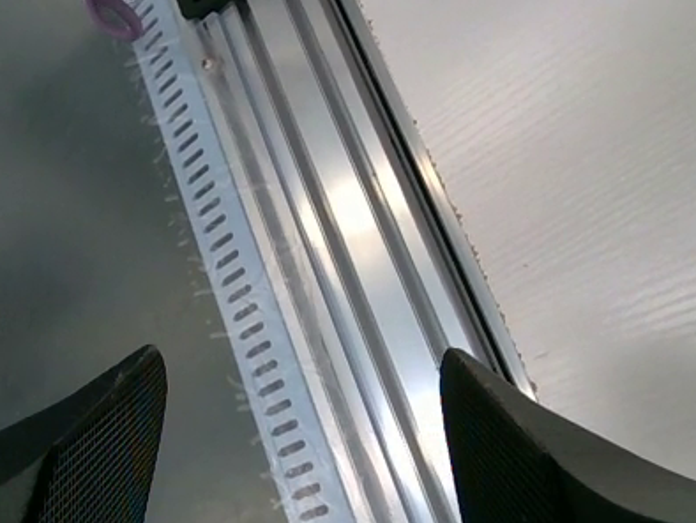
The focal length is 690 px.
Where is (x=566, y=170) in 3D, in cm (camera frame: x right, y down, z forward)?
(9.0, -3.8, 29.2)

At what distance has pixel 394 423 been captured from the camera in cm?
32.3

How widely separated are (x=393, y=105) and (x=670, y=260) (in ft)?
0.473

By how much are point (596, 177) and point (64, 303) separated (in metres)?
0.345

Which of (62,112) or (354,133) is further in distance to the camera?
(62,112)

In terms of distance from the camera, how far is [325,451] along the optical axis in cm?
34.1

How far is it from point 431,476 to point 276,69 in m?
0.225

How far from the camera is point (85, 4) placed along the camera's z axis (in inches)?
18.55

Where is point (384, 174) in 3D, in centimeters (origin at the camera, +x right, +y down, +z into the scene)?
(1.7, -4.2, 33.7)

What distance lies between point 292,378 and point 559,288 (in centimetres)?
14.2

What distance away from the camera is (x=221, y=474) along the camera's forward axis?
374 millimetres

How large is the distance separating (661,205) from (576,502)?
22.6 centimetres

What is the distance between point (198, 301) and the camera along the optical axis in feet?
1.293

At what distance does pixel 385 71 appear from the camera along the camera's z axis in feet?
1.122

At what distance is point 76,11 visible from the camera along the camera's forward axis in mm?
478

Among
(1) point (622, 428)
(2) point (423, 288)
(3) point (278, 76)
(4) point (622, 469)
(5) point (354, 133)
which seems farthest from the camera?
(3) point (278, 76)

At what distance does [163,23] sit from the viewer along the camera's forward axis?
427 mm

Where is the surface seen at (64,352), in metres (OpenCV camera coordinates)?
(-0.191, 0.061, 0.454)

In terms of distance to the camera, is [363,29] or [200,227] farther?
[200,227]

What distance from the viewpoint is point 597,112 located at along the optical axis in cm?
28.7

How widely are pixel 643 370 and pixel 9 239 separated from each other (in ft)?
1.427

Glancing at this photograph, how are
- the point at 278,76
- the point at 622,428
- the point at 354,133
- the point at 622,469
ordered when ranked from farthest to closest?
the point at 278,76 > the point at 354,133 > the point at 622,428 > the point at 622,469

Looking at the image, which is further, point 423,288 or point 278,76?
point 278,76
